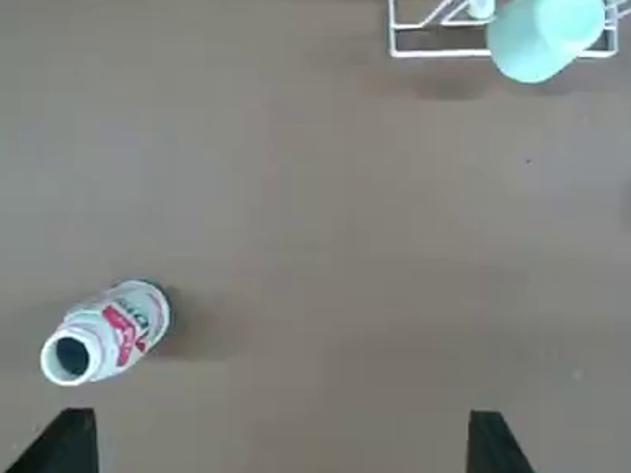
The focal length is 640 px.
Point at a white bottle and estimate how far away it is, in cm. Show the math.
Location: (110, 331)
Endpoints: (87, 302), (124, 371)
Apparent size = √((124 - 87)² + (371 - 302)²) = 78 px
Physical size ≈ 5.9 cm
Distance from the camera = focal length · physical size / apparent size = 640 · 5.9 / 78 = 48.4 cm
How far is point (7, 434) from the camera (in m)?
0.605
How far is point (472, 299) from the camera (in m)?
0.634
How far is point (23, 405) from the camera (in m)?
0.606
